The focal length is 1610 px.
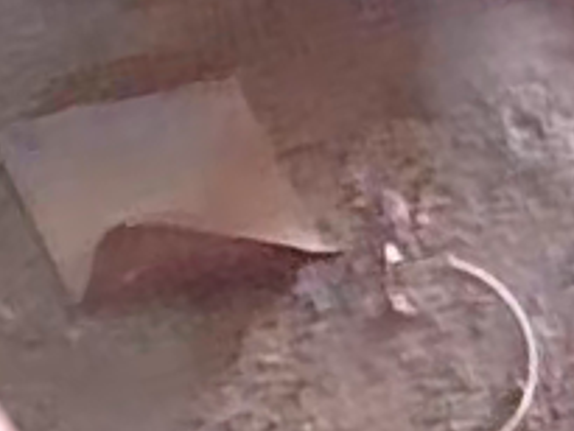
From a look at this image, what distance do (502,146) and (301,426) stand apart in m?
0.15

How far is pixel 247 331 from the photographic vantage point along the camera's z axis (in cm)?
66.0

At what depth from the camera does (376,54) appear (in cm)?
68.8

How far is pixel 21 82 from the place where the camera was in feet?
2.21

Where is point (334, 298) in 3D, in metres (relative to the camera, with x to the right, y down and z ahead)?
(0.020, 0.034, 0.664)

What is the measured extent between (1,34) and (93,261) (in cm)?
10.3

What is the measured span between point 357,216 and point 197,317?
79 millimetres

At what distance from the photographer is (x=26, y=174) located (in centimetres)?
66.8

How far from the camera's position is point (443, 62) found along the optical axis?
69.0 centimetres

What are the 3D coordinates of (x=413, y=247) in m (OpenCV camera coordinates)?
(0.053, 0.013, 0.672)

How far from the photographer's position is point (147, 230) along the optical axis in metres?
0.67

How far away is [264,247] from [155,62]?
91 mm

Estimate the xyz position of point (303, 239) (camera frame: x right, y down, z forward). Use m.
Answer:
(0.007, 0.010, 0.670)

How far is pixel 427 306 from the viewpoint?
66.3 centimetres

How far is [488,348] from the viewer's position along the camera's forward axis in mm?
656

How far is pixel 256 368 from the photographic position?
0.66 metres

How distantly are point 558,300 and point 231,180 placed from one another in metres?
0.14

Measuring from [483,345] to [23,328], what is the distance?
187mm
